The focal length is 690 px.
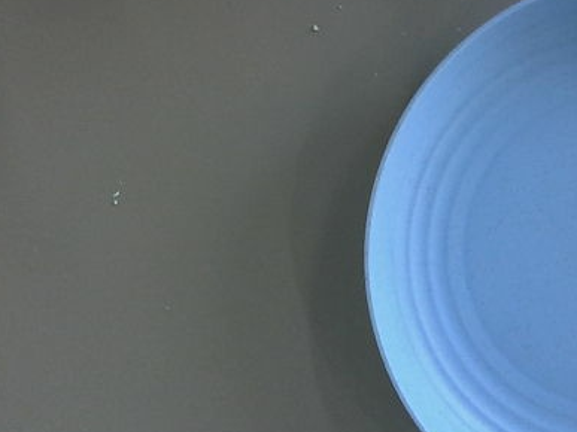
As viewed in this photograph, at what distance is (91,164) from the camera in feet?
0.97

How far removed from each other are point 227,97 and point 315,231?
6.9 centimetres

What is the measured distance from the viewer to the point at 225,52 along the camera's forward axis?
0.965 ft

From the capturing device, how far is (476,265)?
29.6 centimetres

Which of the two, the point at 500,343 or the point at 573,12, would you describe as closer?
the point at 573,12

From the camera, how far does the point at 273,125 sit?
296 mm

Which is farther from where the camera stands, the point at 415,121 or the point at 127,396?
the point at 127,396

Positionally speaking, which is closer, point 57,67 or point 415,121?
point 415,121

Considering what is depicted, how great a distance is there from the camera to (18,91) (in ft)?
0.96

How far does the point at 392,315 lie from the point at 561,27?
0.446 feet

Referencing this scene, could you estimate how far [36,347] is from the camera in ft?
0.98

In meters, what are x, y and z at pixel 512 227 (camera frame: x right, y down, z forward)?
(0.095, 0.005, 0.296)

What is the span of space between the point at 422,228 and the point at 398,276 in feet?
0.07

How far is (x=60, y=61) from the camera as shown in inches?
11.55

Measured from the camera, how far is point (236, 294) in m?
0.30

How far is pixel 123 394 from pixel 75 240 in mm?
68

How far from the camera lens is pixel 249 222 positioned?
0.979 ft

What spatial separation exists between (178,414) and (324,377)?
6.4cm

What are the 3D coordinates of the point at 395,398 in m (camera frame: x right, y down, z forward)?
(0.046, 0.079, 0.304)

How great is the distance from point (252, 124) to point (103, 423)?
142 millimetres

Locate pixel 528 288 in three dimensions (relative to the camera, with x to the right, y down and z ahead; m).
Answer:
(0.102, 0.031, 0.298)
